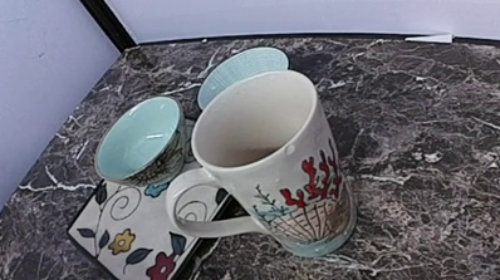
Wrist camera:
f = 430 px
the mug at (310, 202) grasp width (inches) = 4.3
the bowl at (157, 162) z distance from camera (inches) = 16.7
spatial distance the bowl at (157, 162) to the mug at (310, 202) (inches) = 7.7
